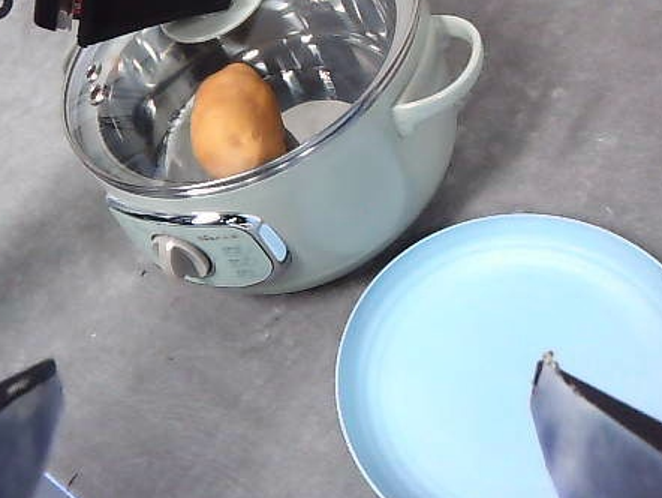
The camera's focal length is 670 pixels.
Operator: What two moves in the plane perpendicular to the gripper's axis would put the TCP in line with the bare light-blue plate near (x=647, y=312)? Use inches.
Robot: right 7.7 in / down 3.9 in
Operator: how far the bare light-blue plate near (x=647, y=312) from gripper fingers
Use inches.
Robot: about 12.3 in
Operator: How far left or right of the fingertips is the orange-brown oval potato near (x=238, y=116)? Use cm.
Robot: left 3.9 cm
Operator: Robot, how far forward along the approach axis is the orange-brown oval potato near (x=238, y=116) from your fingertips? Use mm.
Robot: about 326 mm
